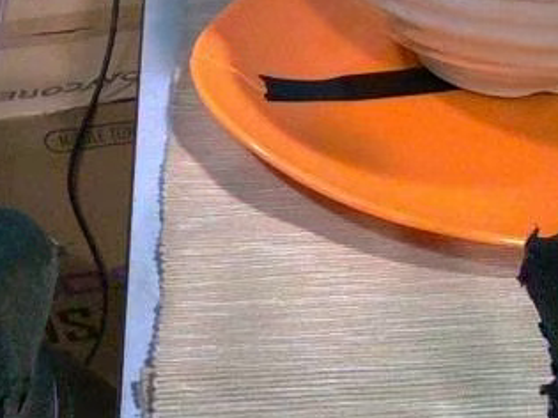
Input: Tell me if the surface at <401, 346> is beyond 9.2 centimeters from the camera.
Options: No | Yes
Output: Yes
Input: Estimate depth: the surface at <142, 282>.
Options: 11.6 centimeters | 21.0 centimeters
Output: 21.0 centimeters
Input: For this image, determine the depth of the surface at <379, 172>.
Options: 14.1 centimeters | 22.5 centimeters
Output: 22.5 centimeters
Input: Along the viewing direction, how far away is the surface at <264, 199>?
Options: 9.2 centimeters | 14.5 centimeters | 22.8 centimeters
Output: 22.8 centimeters
